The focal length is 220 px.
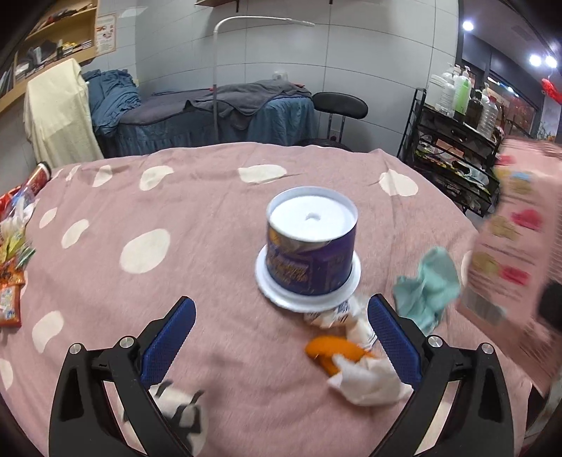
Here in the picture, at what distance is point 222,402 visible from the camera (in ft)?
0.358

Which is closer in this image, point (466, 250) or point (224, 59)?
point (466, 250)

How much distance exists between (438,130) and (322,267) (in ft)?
2.566

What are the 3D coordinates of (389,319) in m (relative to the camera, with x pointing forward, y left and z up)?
(0.084, -0.049, -0.038)

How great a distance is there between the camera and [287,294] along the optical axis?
0.526 feet

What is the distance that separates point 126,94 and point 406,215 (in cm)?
200.1

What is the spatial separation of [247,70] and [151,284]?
5.213 feet

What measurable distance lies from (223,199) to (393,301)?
22.5 cm

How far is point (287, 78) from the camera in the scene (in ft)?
3.672

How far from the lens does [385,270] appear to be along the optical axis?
0.200 meters

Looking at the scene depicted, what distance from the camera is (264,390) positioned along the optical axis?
0.122 meters

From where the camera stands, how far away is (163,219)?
24.6 centimetres

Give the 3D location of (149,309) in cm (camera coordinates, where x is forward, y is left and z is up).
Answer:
(15.8, 11.7, -6.5)

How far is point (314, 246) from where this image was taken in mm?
130

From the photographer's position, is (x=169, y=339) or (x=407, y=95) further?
(x=407, y=95)

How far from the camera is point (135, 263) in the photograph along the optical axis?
197 millimetres

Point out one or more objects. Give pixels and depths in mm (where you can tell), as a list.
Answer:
- black-and-white scrap [179,404]: 96 mm
- crumpled white tissue [369,383]: 102 mm
- red can [39,178]
- crumpled teal tissue [427,285]: 154 mm
- orange peel [330,350]: 140 mm
- pink spotted tablecloth [197,267]: 193 mm

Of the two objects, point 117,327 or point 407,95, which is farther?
point 407,95
